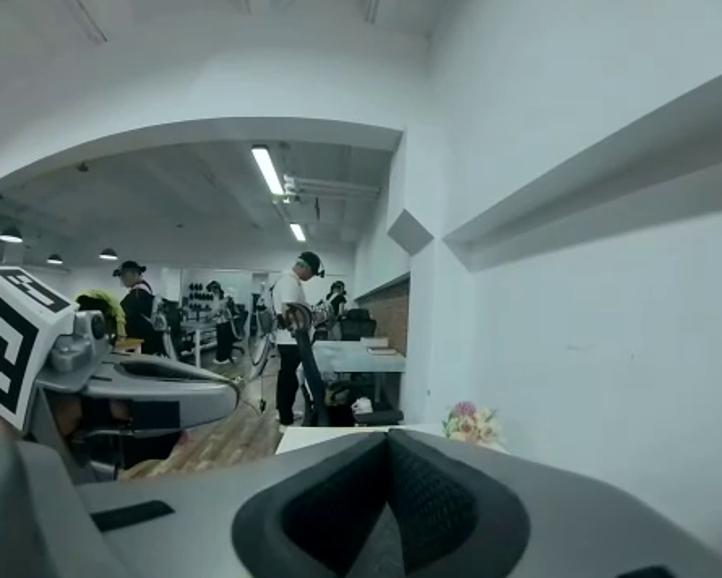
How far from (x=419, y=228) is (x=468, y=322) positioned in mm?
500

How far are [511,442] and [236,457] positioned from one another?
1784mm

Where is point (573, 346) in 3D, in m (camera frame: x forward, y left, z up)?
(0.496, -0.560, -0.145)

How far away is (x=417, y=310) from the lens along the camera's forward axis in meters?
1.265

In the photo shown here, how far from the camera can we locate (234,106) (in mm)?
1139

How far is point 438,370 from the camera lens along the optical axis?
1031mm

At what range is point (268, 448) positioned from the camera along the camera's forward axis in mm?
1627

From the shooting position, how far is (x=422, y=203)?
109.6cm

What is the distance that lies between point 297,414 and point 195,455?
36.80 inches

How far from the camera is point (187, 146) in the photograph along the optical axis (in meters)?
2.829

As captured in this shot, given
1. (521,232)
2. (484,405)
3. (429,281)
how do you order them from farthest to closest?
(429,281), (484,405), (521,232)

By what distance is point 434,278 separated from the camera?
1075mm

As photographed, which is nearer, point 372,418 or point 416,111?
point 372,418

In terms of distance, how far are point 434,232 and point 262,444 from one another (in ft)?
6.415

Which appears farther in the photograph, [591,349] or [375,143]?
[375,143]

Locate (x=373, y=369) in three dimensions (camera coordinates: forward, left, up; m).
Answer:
(1.764, -0.089, -0.599)

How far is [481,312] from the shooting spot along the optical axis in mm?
970

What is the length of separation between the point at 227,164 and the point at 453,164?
3623mm

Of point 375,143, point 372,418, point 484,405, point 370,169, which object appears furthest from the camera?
point 370,169

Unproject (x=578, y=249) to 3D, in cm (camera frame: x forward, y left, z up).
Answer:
(50.8, -57.5, 12.1)

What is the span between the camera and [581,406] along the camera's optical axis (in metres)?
0.434

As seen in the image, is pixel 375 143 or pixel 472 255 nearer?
pixel 472 255

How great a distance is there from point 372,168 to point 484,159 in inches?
105.00
